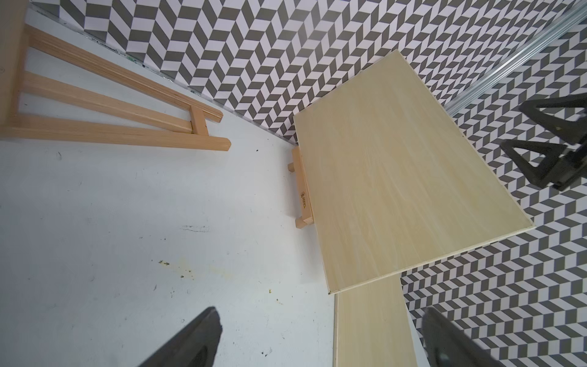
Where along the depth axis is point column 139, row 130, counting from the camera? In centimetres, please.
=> 31.0cm.
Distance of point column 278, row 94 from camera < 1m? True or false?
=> True.
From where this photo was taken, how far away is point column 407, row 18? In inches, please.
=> 17.7in.
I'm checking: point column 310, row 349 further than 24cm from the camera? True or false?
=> True.
